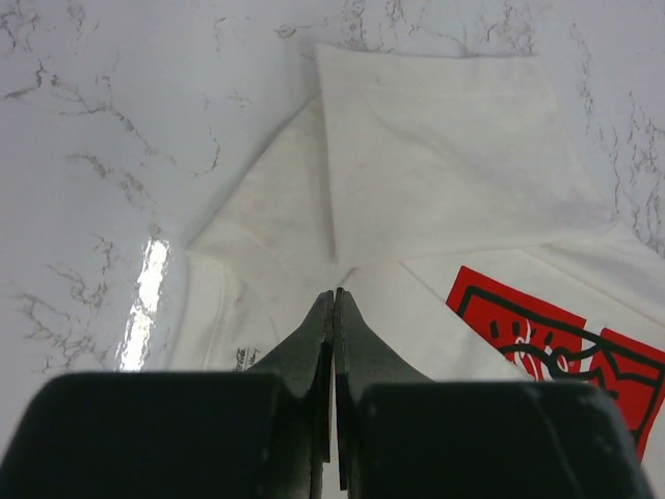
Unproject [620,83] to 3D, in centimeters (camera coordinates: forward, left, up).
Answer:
(32.2, -22.7, 13.4)

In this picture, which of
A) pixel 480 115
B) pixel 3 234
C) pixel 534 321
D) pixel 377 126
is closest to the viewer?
pixel 3 234

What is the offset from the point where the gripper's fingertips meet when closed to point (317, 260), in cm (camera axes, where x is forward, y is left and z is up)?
(11.3, 1.2, 1.3)

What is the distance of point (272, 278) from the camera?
25.5cm

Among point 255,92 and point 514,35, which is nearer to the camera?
point 255,92

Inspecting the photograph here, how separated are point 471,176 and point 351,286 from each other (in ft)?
0.378

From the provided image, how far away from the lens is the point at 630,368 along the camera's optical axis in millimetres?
355

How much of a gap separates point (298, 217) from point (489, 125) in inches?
6.03

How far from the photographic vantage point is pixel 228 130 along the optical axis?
0.782ft

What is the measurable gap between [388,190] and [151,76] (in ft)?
0.508

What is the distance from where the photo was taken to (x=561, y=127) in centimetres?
30.8

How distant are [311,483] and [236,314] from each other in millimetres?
191

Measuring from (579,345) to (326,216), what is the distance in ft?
0.792

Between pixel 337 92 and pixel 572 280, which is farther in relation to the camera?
pixel 572 280

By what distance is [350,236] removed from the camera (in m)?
0.267

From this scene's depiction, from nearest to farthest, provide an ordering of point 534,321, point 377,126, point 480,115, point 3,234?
point 3,234, point 377,126, point 480,115, point 534,321

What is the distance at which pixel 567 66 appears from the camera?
30.5 cm

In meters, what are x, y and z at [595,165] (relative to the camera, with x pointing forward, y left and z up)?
(0.323, -0.207, 0.068)

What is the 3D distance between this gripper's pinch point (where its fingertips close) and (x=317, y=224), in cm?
11.6

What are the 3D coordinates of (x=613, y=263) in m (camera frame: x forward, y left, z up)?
(0.337, -0.230, -0.010)

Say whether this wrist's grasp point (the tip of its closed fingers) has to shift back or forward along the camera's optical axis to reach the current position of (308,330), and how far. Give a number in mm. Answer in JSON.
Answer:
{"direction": "back", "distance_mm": 44}

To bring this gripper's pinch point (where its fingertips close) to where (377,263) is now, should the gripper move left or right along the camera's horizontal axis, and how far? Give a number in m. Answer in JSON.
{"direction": "right", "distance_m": 0.028}

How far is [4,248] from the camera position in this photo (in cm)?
21.1

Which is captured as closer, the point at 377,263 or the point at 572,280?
the point at 377,263

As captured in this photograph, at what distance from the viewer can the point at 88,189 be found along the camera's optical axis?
22.0cm

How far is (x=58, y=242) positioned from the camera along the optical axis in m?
0.218

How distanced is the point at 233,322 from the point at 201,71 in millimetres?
148
